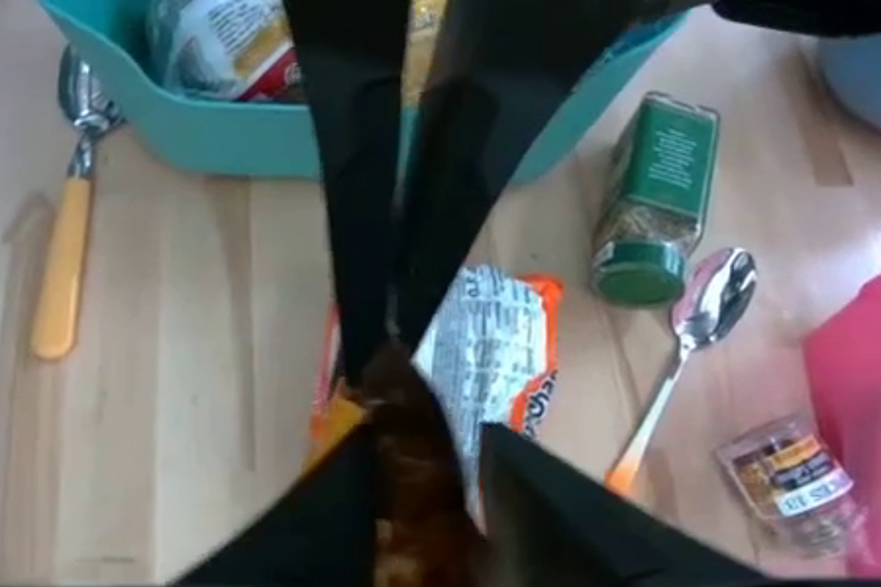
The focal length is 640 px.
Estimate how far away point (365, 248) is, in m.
0.100
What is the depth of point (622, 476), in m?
0.304
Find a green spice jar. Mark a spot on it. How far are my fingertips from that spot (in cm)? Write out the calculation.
Where the fingertips would meet: at (444, 457), depth ~ 10.9 cm
Green spice jar: at (656, 199), depth ~ 31.0 cm
Forward = object depth - fingertip depth = 31.0 - 10.9 = 20.1 cm
Right of the fingertips ~ 12.3 cm
Down from the fingertips ~ -9.1 cm
Total distance = sqrt(forward**2 + right**2 + down**2) = sqrt(20.1**2 + 12.3**2 + (-9.1)**2) = 25.3 cm
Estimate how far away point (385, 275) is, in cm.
10.3
